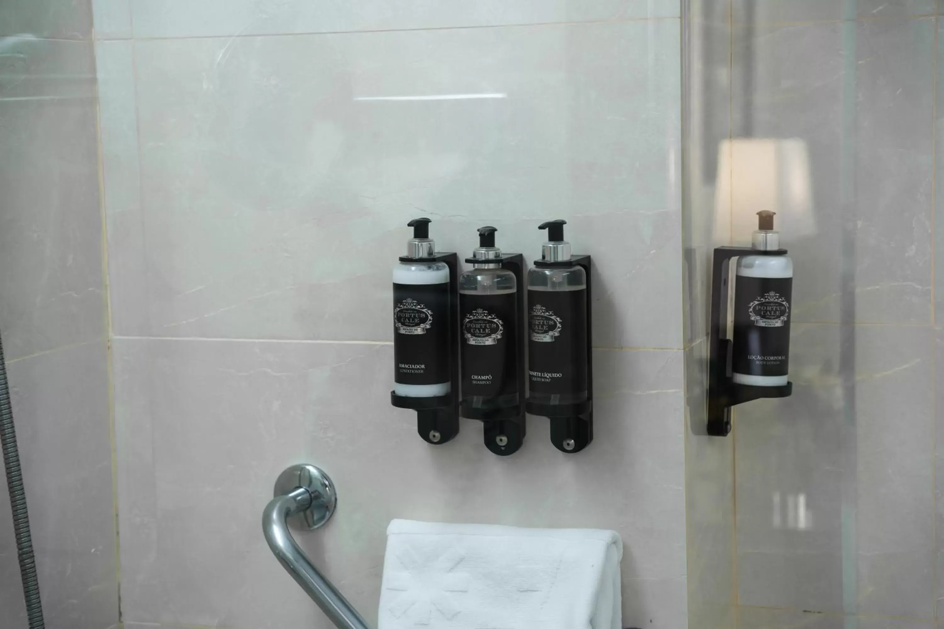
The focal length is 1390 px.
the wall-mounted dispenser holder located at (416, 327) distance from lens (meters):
1.48
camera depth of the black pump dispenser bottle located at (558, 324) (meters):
1.45
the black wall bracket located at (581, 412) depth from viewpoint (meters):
1.48
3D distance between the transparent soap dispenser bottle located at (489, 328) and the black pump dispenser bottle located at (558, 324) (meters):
0.07
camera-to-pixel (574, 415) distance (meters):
1.47
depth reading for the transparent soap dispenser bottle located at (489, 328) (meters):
1.47
